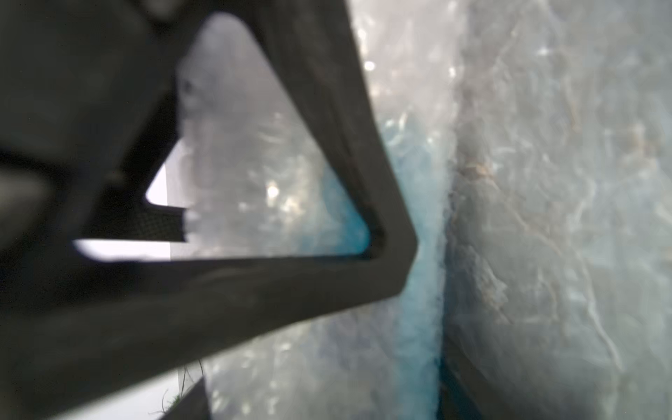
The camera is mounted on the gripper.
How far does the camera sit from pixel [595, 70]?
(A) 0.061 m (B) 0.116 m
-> A
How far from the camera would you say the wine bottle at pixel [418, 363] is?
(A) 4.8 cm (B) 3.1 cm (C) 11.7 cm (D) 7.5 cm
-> D
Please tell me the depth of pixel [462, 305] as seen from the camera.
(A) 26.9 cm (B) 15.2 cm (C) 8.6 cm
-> C
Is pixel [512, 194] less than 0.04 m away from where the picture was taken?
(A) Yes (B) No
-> B
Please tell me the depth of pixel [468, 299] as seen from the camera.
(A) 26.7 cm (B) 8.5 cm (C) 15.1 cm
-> B
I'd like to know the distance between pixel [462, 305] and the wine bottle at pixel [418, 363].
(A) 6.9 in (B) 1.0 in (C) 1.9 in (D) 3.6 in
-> B
